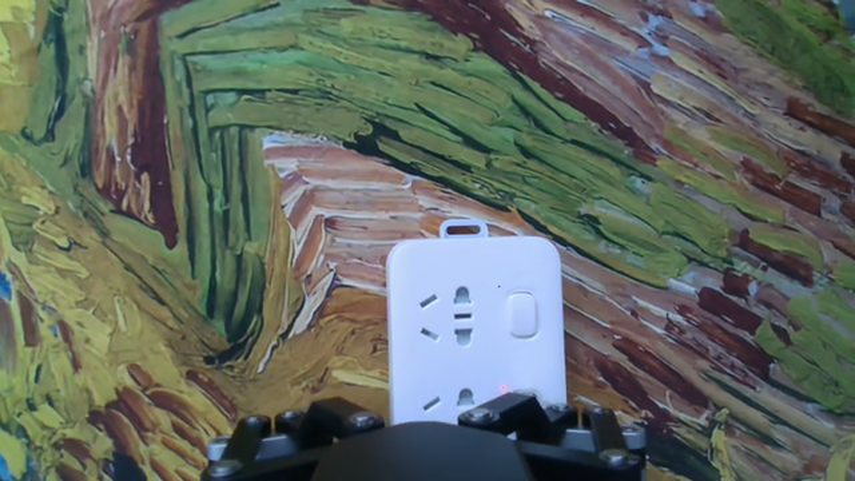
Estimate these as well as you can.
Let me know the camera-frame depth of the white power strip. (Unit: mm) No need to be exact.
244
